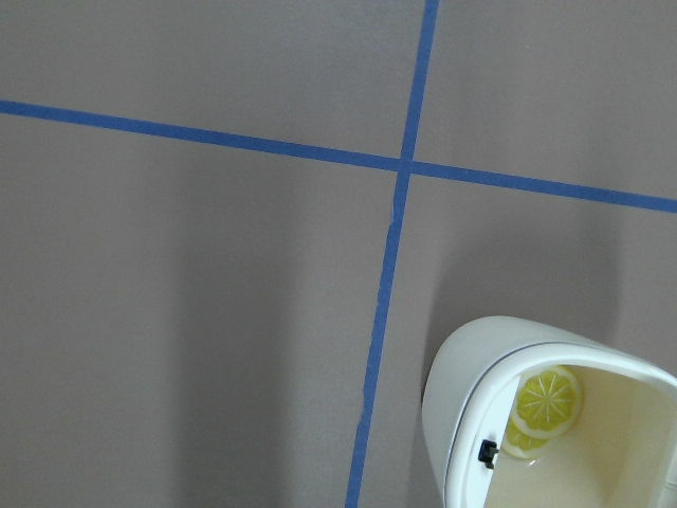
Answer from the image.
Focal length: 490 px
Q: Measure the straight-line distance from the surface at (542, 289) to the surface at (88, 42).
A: approximately 15.8 inches
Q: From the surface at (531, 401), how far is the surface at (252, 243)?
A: approximately 9.7 inches
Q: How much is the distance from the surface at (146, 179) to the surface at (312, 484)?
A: approximately 10.8 inches
